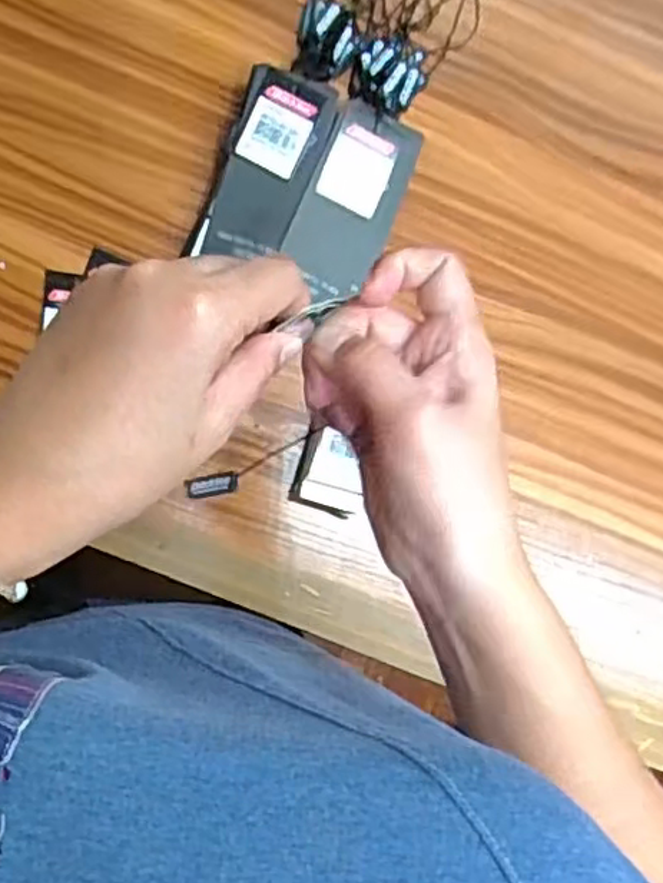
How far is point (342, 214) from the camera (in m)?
0.488
